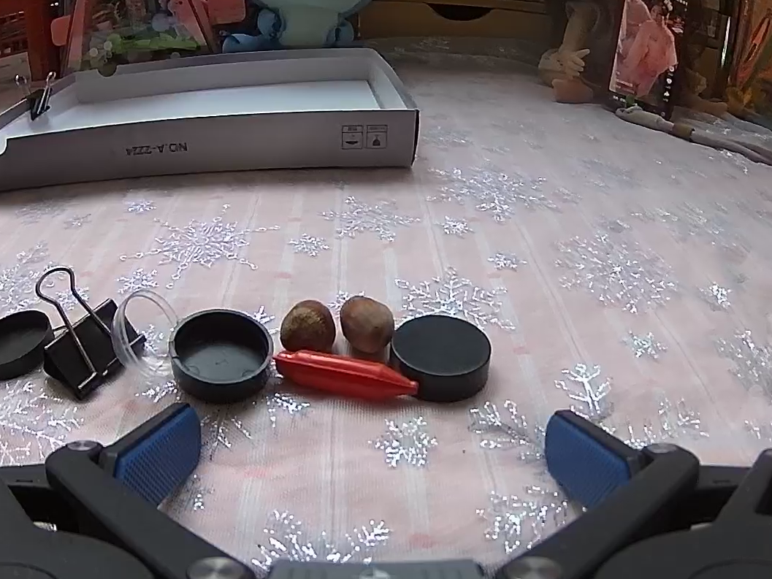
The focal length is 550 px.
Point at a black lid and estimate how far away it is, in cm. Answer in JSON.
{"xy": [221, 354], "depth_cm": 17.6}
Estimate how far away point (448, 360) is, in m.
0.171
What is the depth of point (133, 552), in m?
0.060
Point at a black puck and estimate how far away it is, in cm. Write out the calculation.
Location: (440, 356)
Edge pixels: (390, 358), (490, 358)
Apparent size = 490 − 390 = 100 px
Real size ≈ 3.2 cm
Depth = focal length × real size / apparent size = 550 × 3.2 / 100 = 17.6 cm
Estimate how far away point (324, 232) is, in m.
0.256
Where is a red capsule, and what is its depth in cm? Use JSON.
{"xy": [343, 374], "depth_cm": 16.7}
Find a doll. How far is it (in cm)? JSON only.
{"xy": [591, 2], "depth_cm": 50.4}
